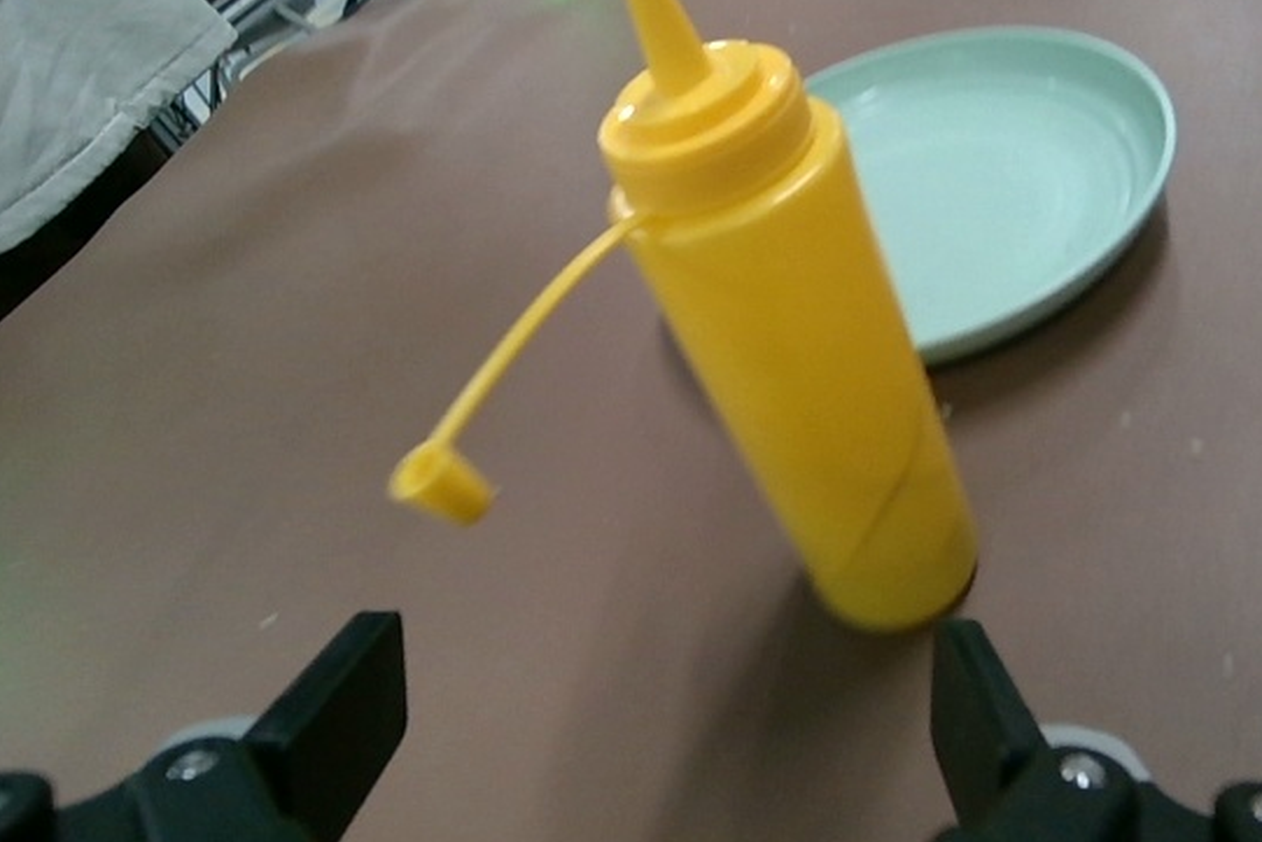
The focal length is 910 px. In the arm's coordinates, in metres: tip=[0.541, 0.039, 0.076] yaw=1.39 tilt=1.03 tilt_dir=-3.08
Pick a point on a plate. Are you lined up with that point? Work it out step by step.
Plate: pixel (1013, 150)
Spot straight below the gripper: (823, 798)
Gap right in the image ≈ 0.103 m
Gap up in the image ≈ 0.227 m
Image right, in the arm's axes = (cos(yaw), sin(yaw)) = (cos(1.39), sin(1.39)) = (0.180, 0.984)
Image up, in the arm's axes = (-sin(yaw), cos(yaw)) = (-0.984, 0.180)
Move = gap right × image right + gap up × image up = 0.103 × (0.180, 0.984) + 0.227 × (-0.984, 0.180) = (-0.205, 0.142) m
Goal = tip + move = (0.541, 0.039) + (-0.205, 0.142) = (0.336, 0.181) m
Length of the move = √((-0.205)² + 0.142²) = 0.249 m
Lined up (within 0.02 m)? 0.249 ≥ 0.02, so no
